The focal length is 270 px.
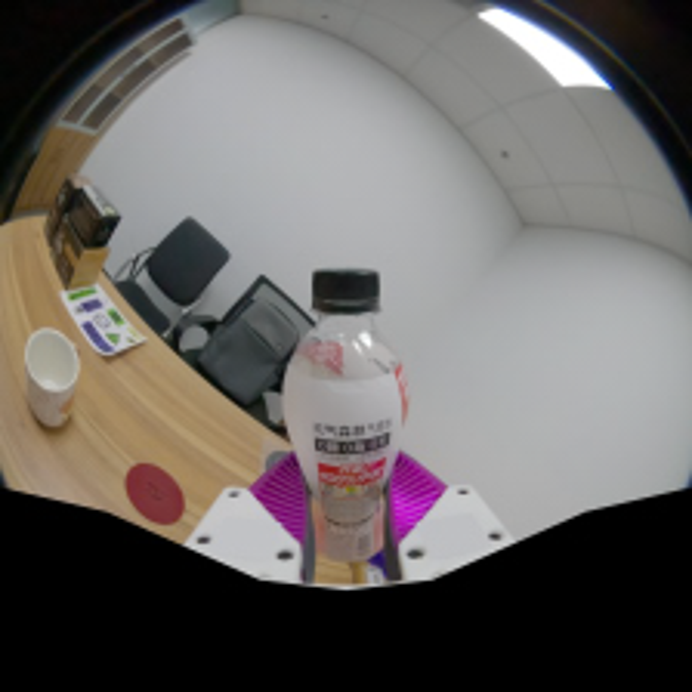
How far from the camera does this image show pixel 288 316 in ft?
4.18

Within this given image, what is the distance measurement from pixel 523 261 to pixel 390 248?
3.056 ft

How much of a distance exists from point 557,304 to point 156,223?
7.818 feet

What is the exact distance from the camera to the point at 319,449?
0.317ft

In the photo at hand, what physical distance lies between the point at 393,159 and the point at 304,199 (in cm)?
64.4

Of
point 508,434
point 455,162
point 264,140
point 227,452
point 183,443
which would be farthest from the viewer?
point 455,162

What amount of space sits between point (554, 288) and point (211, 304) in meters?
2.01

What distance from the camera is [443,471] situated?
103.8cm

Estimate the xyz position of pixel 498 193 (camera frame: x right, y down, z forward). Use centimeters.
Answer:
(117.9, -117.6, 158.8)

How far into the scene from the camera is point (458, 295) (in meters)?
1.77

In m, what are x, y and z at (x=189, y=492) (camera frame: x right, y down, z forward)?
(-0.222, 0.210, 0.291)

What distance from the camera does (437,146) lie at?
1.41 m

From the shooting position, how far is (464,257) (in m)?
1.70

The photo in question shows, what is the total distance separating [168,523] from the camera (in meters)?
0.22

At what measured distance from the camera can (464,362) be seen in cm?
138.3

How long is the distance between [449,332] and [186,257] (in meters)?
1.60

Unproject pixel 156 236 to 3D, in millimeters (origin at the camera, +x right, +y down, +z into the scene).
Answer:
(-1208, -690, 1284)

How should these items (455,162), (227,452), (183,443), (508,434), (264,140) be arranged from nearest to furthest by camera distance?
(183,443), (227,452), (508,434), (264,140), (455,162)

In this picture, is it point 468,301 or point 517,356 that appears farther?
point 468,301

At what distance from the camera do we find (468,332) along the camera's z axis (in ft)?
4.99

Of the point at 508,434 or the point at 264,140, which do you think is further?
the point at 264,140

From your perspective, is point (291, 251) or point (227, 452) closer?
point (227, 452)

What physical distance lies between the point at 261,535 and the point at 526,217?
94.23 inches
